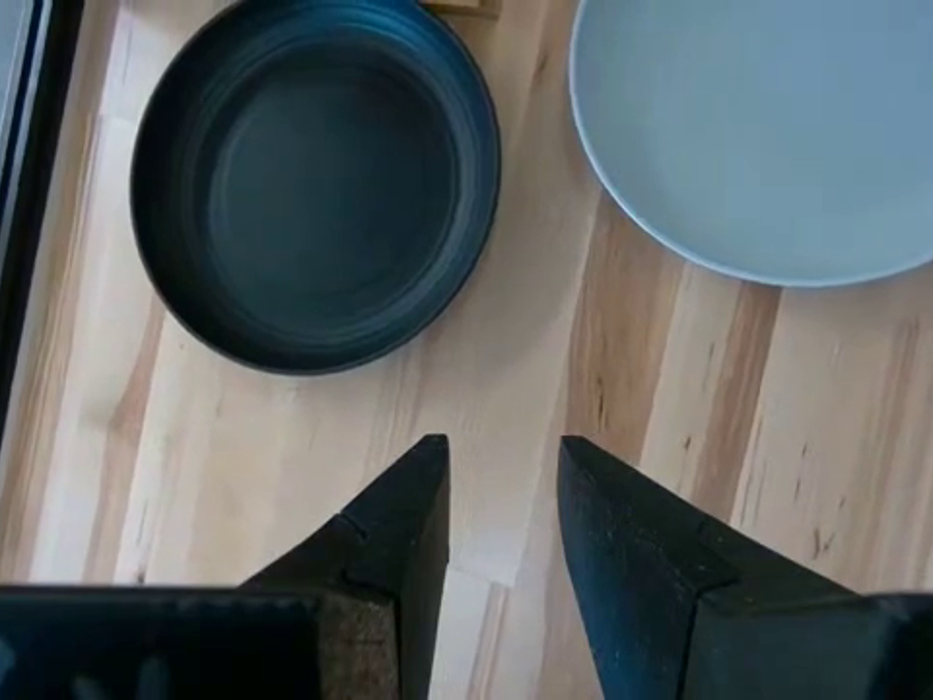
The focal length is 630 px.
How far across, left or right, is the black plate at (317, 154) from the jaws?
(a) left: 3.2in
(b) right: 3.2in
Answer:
a
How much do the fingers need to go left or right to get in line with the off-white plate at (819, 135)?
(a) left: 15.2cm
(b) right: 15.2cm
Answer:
b
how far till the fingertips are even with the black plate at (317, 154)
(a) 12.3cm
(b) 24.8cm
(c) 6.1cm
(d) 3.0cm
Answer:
b
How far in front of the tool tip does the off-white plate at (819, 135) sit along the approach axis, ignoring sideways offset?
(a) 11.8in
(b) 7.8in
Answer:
b
